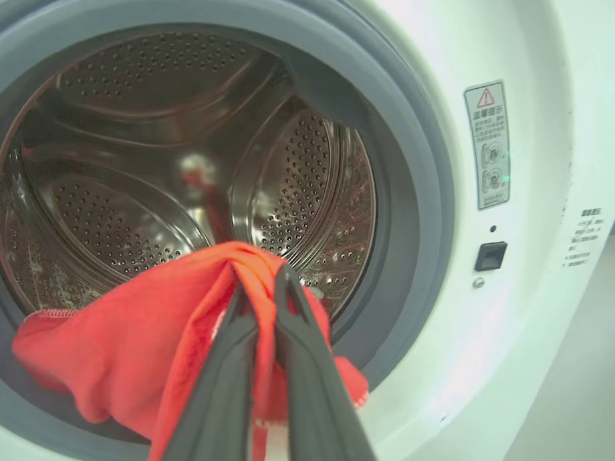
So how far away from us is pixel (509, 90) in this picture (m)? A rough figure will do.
0.20 metres

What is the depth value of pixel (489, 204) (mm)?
236 millimetres

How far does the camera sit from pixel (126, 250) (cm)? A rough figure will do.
50 centimetres

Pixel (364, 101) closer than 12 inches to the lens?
yep

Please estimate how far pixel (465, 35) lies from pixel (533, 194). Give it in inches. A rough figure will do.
5 inches

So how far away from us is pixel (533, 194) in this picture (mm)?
239 millimetres

